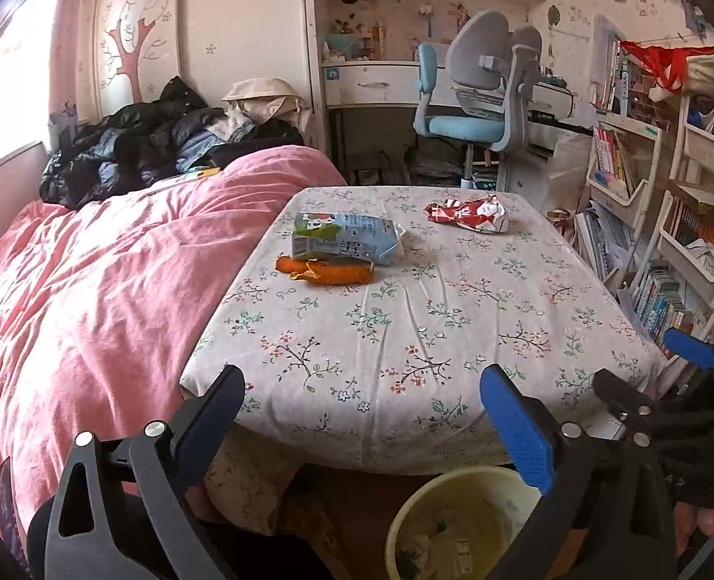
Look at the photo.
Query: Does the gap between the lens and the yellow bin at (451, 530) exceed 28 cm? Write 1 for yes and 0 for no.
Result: 1
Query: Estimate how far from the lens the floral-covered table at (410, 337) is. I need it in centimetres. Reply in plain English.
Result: Along the camera's viewing axis, the floral-covered table at (410, 337) is 26.4 cm out.
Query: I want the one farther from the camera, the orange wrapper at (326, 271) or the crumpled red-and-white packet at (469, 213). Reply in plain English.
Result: Measured from the camera, the farther of the orange wrapper at (326, 271) and the crumpled red-and-white packet at (469, 213) is the crumpled red-and-white packet.
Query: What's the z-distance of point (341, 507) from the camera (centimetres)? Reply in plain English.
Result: Point (341, 507) is at a depth of 45.0 cm.
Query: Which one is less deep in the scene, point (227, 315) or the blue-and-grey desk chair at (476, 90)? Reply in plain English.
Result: Point (227, 315) and the blue-and-grey desk chair at (476, 90) differ in depth, and the closer of them is point (227, 315).
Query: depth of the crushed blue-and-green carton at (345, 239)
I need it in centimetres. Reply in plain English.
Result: The estimated depth of the crushed blue-and-green carton at (345, 239) from the camera is 33.3 cm.
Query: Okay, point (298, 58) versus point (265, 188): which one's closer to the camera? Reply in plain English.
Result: Between point (265, 188) and point (298, 58), the nearer to the camera turns out to be point (265, 188).
